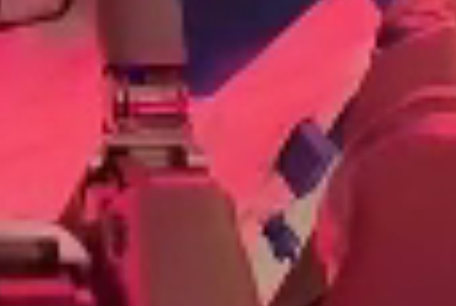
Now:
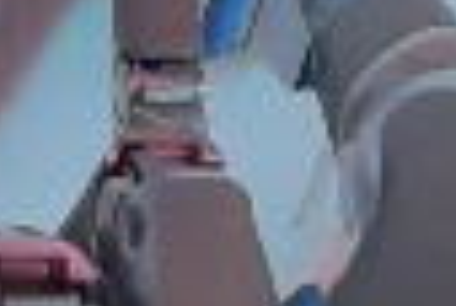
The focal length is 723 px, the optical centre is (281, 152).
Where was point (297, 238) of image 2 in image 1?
hidden
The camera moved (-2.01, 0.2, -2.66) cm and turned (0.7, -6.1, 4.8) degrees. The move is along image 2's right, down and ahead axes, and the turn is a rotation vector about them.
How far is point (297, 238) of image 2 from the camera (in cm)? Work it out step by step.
In image 1: hidden, so can't triangulate
Depth ≈ 31.4 cm
